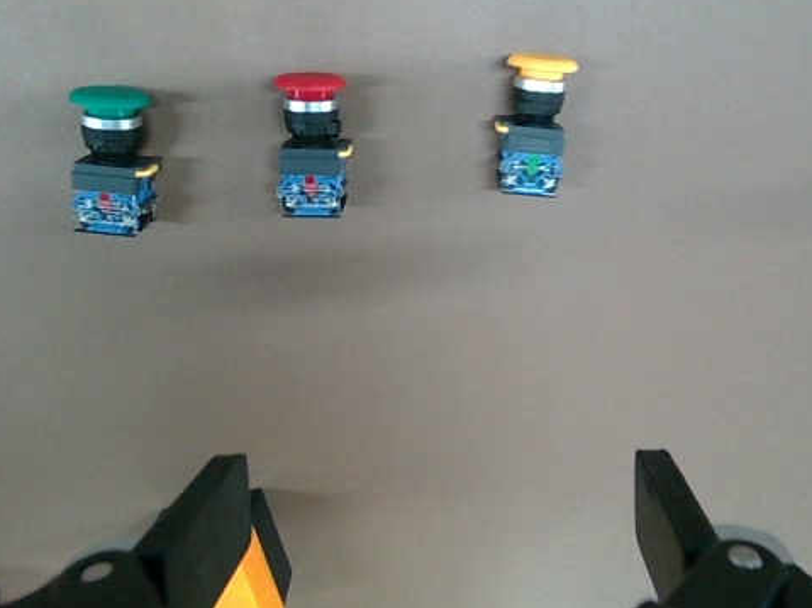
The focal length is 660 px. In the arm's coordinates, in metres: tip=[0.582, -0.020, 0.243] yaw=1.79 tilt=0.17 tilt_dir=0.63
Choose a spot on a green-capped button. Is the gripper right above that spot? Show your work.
Green-capped button: at (102, 102)
Going straight down, the gripper lands at: (436, 215)
Error right in the picture ≈ -0.169 m
Error up in the picture ≈ 0.074 m
Picture right, in the arm's axes = (cos(yaw), sin(yaw)) = (cos(1.79), sin(1.79)) = (-0.217, 0.976)
Picture up, in the arm's axes = (-sin(yaw), cos(yaw)) = (-0.976, -0.217)
Move = error right × picture right + error up × picture up = -0.169 × (-0.217, 0.976) + 0.074 × (-0.976, -0.217) = (-0.036, -0.181) m
Goal = tip + move = (0.582, -0.020) + (-0.036, -0.181) = (0.546, -0.201) m
Length of the move = √((-0.036)² + (-0.181)²) = 0.185 m
Lined up (within 0.02 m)? 0.185 ≥ 0.02, so no
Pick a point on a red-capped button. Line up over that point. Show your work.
Red-capped button: at (299, 85)
Going straight down, the gripper lands at: (436, 215)
Error right in the picture ≈ -0.069 m
Error up in the picture ≈ 0.081 m
Picture right, in the arm's axes = (cos(yaw), sin(yaw)) = (cos(1.79), sin(1.79)) = (-0.217, 0.976)
Picture up, in the arm's axes = (-sin(yaw), cos(yaw)) = (-0.976, -0.217)
Move = error right × picture right + error up × picture up = -0.069 × (-0.217, 0.976) + 0.081 × (-0.976, -0.217) = (-0.064, -0.085) m
Goal = tip + move = (0.582, -0.020) + (-0.064, -0.085) = (0.518, -0.105) m
Length of the move = √((-0.064)² + (-0.085)²) = 0.106 m
Lined up before moving (within 0.02 m)? 0.106 ≥ 0.02, so no
